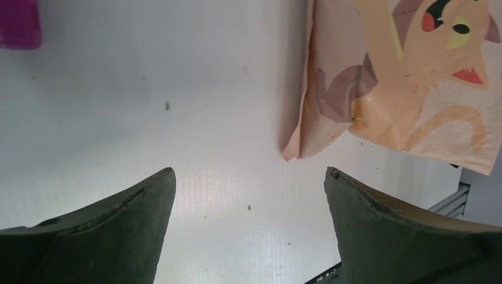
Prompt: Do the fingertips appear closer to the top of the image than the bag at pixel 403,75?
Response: No.

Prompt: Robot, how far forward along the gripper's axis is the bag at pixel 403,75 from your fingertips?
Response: 0.101 m.

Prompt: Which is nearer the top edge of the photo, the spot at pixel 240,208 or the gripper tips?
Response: The gripper tips.

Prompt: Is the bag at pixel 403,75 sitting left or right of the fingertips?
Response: Right.

